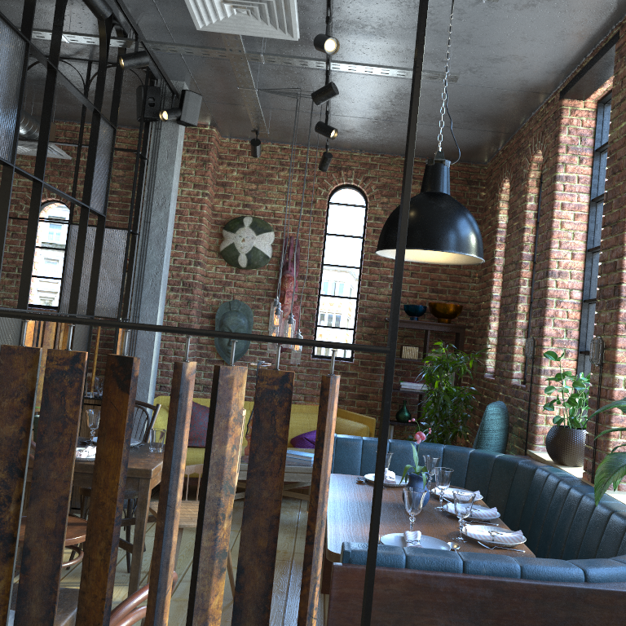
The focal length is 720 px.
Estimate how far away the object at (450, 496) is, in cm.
378.2
